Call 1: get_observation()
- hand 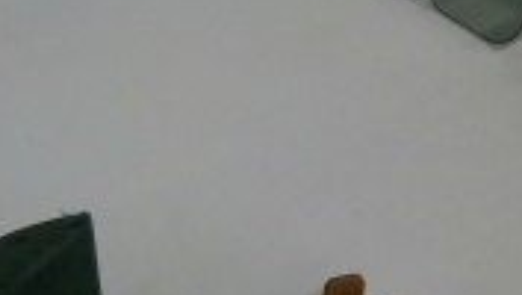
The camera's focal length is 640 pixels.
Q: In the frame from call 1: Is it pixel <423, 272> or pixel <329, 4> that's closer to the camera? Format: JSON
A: {"result": "pixel <423, 272>"}
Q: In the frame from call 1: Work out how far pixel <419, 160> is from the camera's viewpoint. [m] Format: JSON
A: {"result_m": 0.255}
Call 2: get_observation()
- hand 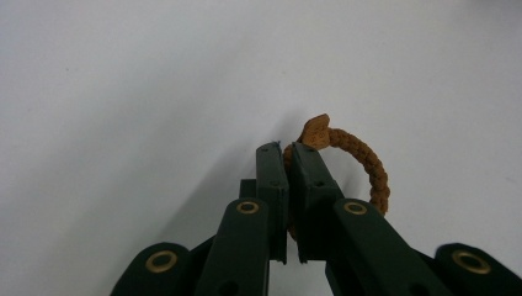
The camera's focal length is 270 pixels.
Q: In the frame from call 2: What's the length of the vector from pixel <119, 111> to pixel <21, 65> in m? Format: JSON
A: {"result_m": 0.055}
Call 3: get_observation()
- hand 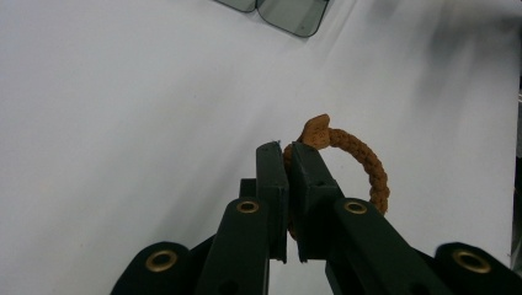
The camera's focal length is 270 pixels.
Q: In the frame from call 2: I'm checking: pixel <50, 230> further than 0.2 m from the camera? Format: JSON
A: {"result": false}
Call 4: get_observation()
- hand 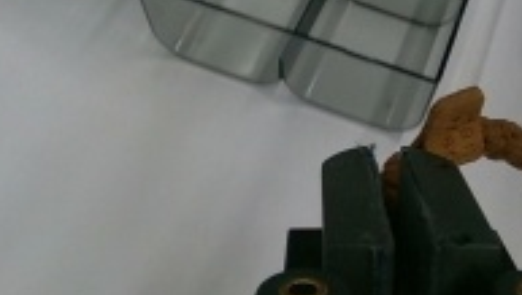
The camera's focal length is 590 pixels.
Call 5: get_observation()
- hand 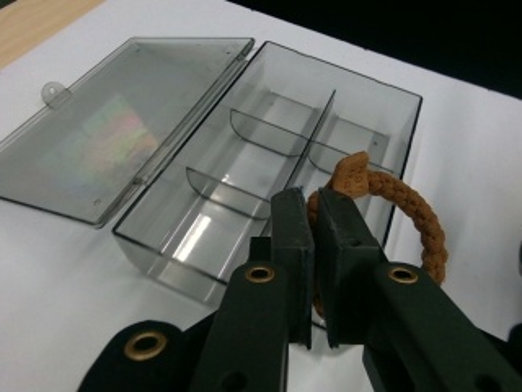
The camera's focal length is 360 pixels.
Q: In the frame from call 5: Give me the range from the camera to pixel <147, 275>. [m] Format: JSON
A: {"result_m": 0.201}
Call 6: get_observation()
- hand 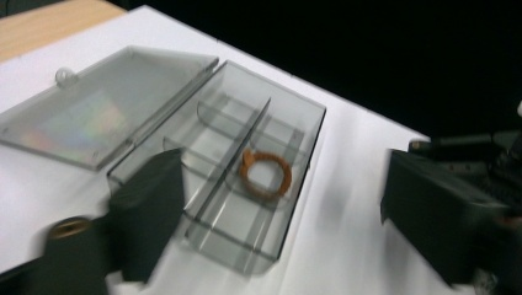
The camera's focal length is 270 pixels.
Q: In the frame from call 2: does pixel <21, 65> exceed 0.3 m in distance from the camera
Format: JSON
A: {"result": false}
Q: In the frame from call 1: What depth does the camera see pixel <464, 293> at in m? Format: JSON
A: {"result_m": 0.205}
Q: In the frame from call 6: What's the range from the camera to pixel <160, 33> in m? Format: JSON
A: {"result_m": 0.371}
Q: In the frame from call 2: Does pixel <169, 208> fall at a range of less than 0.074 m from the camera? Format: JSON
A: {"result": false}
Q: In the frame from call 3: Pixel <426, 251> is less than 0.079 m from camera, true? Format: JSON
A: {"result": false}
